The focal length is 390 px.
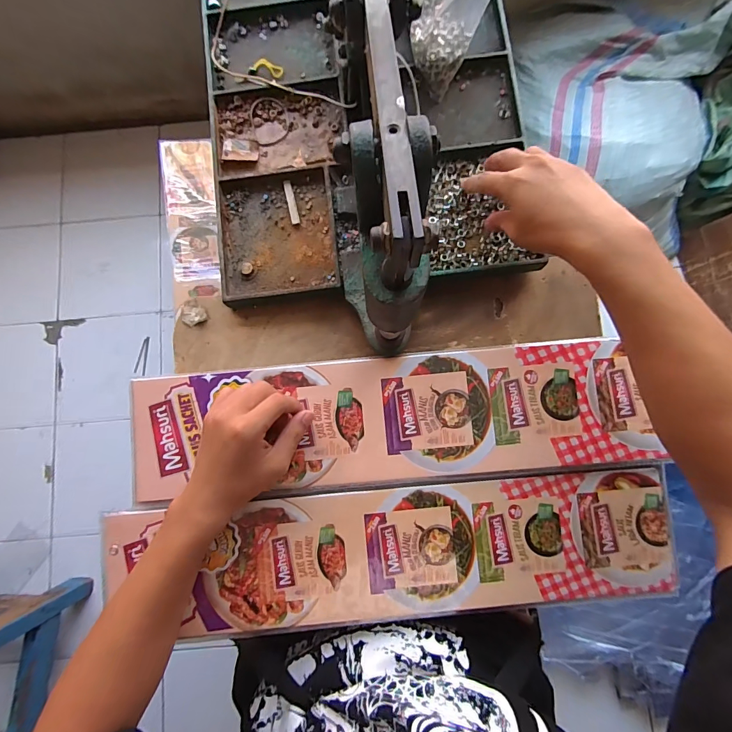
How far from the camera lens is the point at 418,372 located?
407 mm

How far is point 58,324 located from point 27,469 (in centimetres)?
46.3

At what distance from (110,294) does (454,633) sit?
149.8cm

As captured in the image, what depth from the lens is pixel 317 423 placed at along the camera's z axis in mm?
405

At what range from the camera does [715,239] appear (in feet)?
3.59

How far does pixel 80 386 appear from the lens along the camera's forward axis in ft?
4.00

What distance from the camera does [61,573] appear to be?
1186 mm

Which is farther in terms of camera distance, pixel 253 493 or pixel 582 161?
pixel 582 161

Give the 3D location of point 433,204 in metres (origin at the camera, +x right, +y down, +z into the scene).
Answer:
(0.076, -0.181, 0.432)

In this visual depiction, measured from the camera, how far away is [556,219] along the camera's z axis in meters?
0.32

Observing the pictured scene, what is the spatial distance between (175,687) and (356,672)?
43.06 inches

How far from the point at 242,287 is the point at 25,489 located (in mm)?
1285

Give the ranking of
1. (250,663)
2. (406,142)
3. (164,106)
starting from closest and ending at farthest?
(406,142) → (250,663) → (164,106)

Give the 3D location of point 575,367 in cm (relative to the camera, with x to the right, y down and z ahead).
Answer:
(22.1, 0.2, 40.5)

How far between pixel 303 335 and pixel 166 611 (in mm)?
289

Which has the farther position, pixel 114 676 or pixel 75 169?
pixel 75 169

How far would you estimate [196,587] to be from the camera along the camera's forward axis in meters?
0.39

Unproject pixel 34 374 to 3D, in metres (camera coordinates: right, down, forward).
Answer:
(-1.168, 0.030, 1.355)

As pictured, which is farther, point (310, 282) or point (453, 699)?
point (310, 282)

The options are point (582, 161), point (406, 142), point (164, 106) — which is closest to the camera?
point (406, 142)

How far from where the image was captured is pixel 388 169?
0.18m

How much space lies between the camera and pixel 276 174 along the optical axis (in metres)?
0.44

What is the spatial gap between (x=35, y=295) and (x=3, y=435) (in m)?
0.63
